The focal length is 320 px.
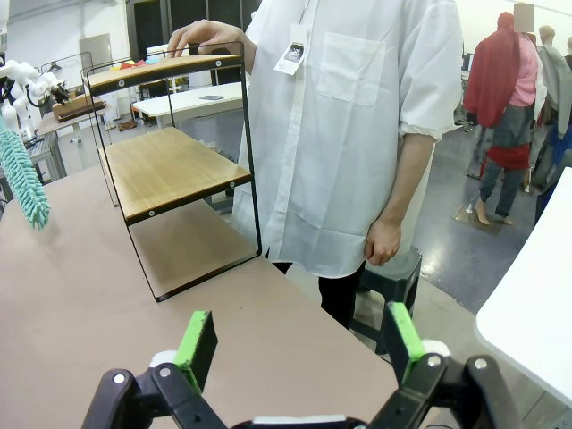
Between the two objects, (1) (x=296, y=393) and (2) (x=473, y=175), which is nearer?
(1) (x=296, y=393)

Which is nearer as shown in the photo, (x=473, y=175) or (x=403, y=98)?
(x=403, y=98)

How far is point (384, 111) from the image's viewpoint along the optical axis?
50.7 centimetres

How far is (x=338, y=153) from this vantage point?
55.6 cm

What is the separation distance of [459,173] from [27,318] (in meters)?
3.144

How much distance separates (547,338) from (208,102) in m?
1.929

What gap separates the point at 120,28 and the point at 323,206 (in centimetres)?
692.4

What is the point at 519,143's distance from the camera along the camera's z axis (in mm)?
1673

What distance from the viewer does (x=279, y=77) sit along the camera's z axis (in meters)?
0.558

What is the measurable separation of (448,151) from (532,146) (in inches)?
41.39

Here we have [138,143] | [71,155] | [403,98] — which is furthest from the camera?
[71,155]

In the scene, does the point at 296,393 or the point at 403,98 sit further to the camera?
the point at 403,98

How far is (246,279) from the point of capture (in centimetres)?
53.8

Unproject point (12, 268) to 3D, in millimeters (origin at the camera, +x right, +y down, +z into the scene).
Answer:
(-641, 107, 551)

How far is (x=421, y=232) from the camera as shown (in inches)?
77.69

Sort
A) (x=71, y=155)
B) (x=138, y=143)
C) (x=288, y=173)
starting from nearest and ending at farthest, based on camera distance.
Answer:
(x=288, y=173)
(x=138, y=143)
(x=71, y=155)

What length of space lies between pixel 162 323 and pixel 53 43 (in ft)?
21.222

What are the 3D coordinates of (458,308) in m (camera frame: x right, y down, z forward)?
(0.862, 0.429, 1.410)

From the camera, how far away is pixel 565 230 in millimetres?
606

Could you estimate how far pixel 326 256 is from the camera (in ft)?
2.209

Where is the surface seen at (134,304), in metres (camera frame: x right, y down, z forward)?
(-0.253, 0.136, 0.486)

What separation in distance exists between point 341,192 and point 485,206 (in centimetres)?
194.3

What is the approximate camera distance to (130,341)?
0.420 metres
